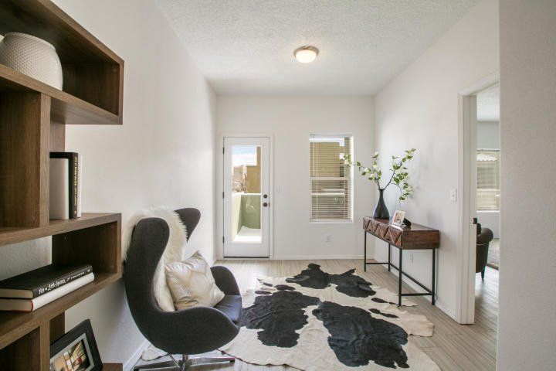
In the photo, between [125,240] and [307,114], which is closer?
[125,240]

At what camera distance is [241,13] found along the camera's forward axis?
2.33 meters

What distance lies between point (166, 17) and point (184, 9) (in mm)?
218

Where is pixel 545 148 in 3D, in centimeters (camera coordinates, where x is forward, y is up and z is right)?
(116, 15, 112)

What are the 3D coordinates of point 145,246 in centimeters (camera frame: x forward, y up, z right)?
(144, -32, -69)

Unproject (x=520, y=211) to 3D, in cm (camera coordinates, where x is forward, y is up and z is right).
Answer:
(127, -12, 112)

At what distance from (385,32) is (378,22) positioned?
213 millimetres

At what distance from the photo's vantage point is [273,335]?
7.42ft

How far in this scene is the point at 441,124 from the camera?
2.77 meters

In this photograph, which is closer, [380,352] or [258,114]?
[380,352]

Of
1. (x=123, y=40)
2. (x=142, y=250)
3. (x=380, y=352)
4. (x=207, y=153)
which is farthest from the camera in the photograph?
(x=207, y=153)

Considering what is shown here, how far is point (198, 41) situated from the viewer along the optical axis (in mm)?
2801

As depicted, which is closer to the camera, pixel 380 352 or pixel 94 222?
pixel 94 222

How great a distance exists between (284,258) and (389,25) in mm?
3450

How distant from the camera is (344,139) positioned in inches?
183

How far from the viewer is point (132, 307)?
1.51 m

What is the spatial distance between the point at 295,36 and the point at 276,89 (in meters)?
1.53

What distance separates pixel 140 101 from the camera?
6.32 feet

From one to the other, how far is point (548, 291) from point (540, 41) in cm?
105

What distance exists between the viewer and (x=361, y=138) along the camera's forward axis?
4.56 metres

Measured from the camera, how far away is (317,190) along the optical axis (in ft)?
15.3

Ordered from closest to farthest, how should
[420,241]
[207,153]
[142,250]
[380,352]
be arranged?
[142,250]
[380,352]
[420,241]
[207,153]

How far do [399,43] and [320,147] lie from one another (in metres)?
2.04
